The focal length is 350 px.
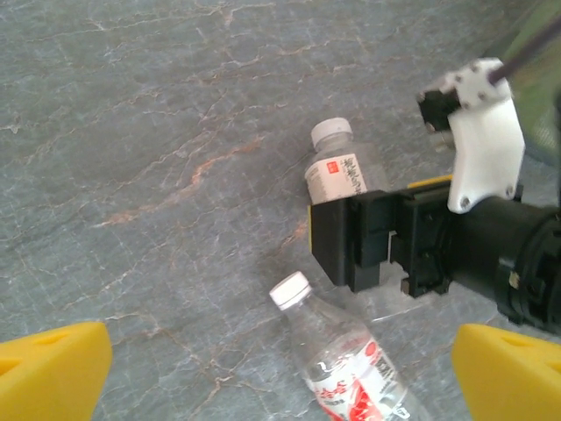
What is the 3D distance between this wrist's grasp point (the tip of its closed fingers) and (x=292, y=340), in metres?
0.201

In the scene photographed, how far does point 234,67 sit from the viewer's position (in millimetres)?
378

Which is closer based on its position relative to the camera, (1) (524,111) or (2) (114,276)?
(2) (114,276)

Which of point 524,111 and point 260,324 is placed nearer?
point 260,324

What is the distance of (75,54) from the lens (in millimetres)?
337

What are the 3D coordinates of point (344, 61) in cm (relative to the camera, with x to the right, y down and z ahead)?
(8.4, -18.3, 42.0)

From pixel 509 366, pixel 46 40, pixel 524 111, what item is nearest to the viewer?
pixel 509 366

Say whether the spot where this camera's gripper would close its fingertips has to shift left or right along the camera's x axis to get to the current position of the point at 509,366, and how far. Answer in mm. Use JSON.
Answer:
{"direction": "right", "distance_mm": 48}

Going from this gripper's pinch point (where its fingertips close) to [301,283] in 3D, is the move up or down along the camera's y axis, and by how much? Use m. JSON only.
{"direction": "down", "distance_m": 0.023}

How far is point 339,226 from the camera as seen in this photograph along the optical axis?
208mm

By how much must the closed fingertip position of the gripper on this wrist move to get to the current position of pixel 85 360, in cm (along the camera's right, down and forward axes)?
(-4.8, 0.2, -1.0)

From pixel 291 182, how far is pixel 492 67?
210 millimetres

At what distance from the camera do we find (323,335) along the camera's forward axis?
0.262 metres

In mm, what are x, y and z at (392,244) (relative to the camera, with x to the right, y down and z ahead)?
(68, 19, 202)

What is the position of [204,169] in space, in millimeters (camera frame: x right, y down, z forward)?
(-69, -40, 334)

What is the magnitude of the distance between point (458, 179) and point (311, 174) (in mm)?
157

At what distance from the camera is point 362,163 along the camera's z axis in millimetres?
325

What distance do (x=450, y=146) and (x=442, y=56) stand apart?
349 millimetres

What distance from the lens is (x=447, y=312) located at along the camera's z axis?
0.352m

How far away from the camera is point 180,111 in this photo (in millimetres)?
346

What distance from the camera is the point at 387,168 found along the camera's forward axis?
1.271 feet

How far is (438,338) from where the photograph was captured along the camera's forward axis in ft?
1.117

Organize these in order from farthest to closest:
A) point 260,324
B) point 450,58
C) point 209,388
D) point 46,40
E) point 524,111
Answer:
point 450,58, point 524,111, point 46,40, point 260,324, point 209,388

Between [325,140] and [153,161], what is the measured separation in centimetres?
16.5

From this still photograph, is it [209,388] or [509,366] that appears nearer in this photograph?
[509,366]

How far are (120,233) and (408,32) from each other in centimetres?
44.2

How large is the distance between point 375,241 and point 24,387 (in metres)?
0.172
